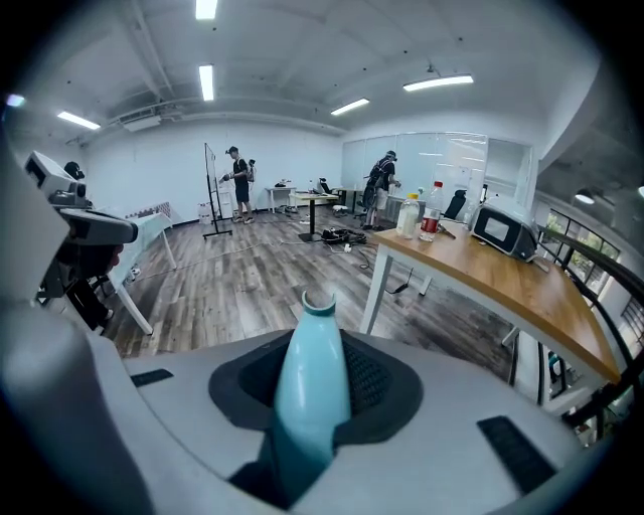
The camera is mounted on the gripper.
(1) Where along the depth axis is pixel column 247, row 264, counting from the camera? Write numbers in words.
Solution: One hundred eighty-one centimetres.
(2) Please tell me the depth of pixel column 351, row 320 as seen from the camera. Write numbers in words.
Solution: One hundred eleven centimetres.
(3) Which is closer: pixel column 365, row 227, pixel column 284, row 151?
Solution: Pixel column 365, row 227.
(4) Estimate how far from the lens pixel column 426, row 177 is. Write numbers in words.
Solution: Two hundred ninety-seven centimetres.
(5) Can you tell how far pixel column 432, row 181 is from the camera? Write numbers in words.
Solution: Two hundred eighty-seven centimetres.
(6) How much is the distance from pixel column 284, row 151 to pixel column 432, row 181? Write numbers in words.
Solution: Four hundred twenty-five centimetres.
